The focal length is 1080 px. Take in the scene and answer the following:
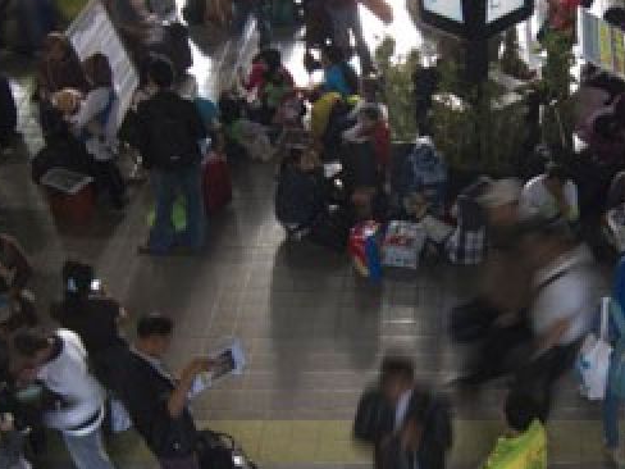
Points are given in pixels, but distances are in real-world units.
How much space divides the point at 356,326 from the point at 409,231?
0.98 metres

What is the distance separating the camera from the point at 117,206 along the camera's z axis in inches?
413

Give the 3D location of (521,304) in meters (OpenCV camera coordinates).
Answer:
(1.28, 0.42, 6.53)

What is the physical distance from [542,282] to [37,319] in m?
4.02

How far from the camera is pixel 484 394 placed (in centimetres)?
761

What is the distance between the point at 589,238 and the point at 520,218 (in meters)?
2.19

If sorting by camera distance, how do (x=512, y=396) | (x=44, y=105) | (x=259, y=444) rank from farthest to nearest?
(x=44, y=105) → (x=259, y=444) → (x=512, y=396)

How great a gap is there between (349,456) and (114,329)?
1888 mm

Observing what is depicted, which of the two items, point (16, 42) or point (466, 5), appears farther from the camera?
point (16, 42)

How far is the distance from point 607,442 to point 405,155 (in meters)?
3.40

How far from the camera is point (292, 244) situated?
9594mm

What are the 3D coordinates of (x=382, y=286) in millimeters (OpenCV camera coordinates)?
(578, 427, 8927)

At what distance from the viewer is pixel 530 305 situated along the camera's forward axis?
6.52 metres

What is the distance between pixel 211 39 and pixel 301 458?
25.2 ft

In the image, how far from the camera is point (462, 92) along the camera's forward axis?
9.64m

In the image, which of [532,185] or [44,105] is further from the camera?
[44,105]

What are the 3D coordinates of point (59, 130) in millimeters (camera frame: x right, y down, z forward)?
(-2224, -912, 10232)

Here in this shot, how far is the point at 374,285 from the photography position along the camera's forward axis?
29.4ft

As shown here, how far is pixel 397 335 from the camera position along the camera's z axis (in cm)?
832

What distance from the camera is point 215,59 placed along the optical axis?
13.2 m

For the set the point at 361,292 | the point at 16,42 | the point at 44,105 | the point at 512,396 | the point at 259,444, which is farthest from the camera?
the point at 16,42

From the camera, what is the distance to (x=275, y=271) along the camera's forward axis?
9.28 m

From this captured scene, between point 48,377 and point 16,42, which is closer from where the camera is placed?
point 48,377
